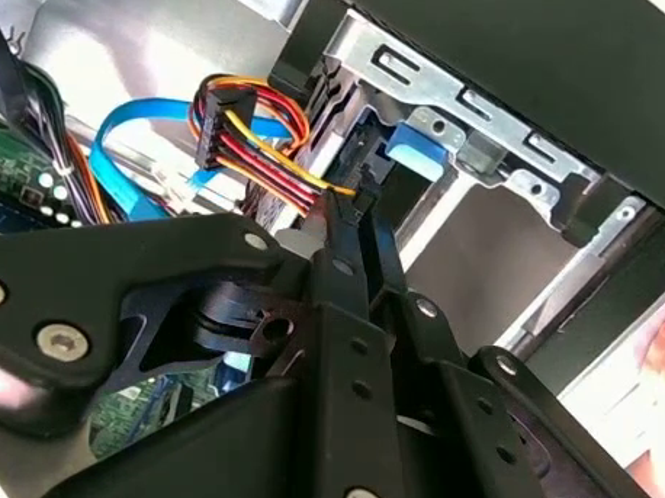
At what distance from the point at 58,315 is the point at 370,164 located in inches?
4.49

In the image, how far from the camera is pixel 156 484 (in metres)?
0.06

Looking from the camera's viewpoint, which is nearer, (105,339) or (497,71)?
(105,339)

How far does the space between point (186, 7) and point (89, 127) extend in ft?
0.28

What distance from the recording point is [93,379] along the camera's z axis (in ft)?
0.23

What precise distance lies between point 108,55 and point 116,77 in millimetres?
11

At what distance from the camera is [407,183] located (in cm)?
17.5

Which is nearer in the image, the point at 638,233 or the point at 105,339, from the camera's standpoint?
the point at 105,339

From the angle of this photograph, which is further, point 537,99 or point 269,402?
point 537,99

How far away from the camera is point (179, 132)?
316 millimetres

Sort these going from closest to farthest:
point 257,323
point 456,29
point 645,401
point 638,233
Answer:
point 257,323 → point 456,29 → point 638,233 → point 645,401

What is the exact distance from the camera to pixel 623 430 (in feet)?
1.44

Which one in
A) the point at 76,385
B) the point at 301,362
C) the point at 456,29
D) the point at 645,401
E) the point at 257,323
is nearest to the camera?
the point at 76,385

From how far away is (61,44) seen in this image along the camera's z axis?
0.968 feet

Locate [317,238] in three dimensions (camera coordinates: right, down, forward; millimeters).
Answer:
(-4, -2, 144)

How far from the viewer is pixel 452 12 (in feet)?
0.44

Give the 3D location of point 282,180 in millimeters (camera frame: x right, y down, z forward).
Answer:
(-15, -19, 166)

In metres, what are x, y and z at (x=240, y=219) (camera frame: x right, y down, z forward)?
(-0.019, -0.006, 0.120)

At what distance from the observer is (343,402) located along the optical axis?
80 millimetres

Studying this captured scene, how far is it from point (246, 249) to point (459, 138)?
79mm

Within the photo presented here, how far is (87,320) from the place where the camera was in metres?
0.07

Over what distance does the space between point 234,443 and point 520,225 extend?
0.20 metres
